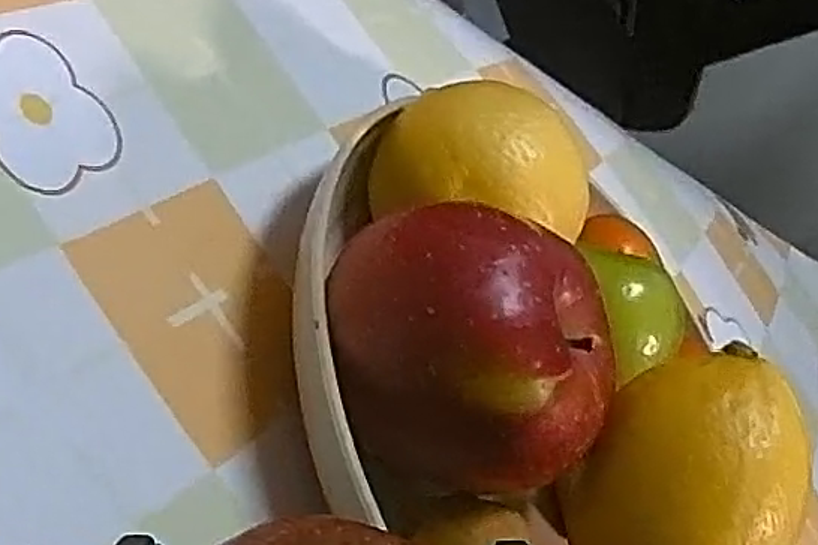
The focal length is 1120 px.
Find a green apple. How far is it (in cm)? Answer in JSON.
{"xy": [643, 300], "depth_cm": 27.9}
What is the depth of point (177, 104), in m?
0.26
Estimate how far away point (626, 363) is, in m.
0.27
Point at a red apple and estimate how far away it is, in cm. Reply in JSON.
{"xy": [469, 321], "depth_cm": 20.6}
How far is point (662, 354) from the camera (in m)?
0.28
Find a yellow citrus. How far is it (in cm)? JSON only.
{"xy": [493, 145], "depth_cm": 25.4}
